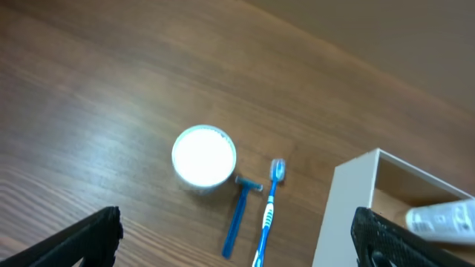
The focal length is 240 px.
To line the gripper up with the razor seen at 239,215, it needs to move 2 millimetres to the right.
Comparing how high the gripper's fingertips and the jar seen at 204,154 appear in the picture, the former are lower.
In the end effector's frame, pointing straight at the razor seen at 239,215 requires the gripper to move down.
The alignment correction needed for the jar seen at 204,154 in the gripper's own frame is 43 millimetres to the left and 86 millimetres down.
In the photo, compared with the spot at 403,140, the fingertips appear lower.
